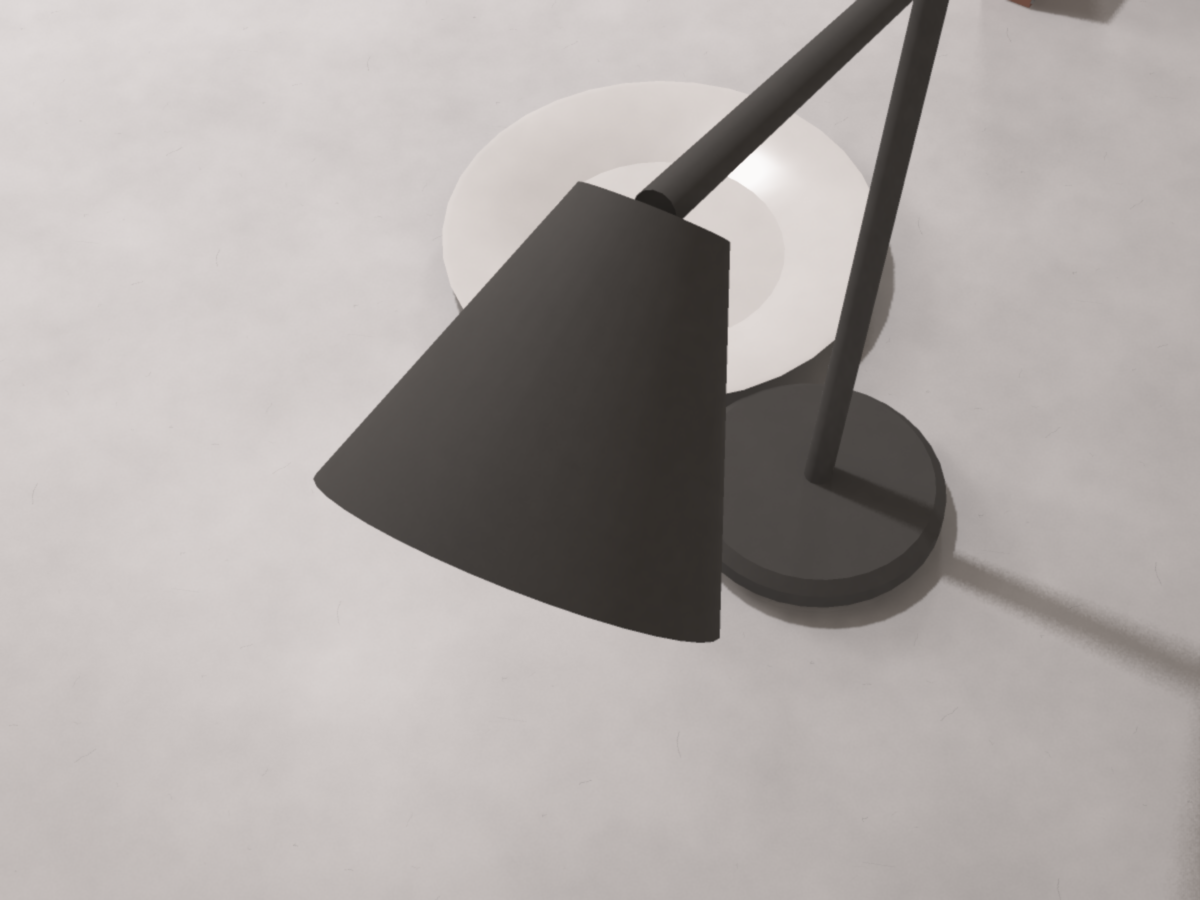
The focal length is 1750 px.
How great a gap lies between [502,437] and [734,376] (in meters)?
0.39

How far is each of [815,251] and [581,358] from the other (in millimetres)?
447

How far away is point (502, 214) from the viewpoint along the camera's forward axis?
840 millimetres

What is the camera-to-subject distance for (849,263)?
0.81 meters

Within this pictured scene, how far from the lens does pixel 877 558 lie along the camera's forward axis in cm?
71.0

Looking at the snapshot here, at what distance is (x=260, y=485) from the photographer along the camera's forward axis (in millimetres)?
761

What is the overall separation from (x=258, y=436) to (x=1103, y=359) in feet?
1.25

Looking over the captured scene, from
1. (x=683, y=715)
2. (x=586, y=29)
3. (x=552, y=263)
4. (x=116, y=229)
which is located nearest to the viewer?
(x=552, y=263)

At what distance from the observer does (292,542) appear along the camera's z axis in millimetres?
742

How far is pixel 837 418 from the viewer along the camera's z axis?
2.327ft

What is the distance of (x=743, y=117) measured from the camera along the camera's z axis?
45.8 cm

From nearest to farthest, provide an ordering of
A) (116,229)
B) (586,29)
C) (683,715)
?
1. (683,715)
2. (116,229)
3. (586,29)

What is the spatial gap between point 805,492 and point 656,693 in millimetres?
107

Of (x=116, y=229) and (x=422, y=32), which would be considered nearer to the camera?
(x=116, y=229)

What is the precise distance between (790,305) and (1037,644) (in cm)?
19.6

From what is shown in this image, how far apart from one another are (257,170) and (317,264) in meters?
0.07

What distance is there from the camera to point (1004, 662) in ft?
2.30

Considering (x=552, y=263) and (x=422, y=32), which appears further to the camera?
(x=422, y=32)

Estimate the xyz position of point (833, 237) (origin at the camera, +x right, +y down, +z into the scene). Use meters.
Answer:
(0.110, -0.100, 0.825)

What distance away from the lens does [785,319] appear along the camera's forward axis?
79.8 centimetres

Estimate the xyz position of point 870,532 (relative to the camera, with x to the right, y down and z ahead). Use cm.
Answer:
(11.1, 3.4, 71.8)

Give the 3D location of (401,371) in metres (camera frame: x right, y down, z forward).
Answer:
(-0.090, -0.036, 0.797)

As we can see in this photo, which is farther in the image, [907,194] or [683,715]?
[907,194]
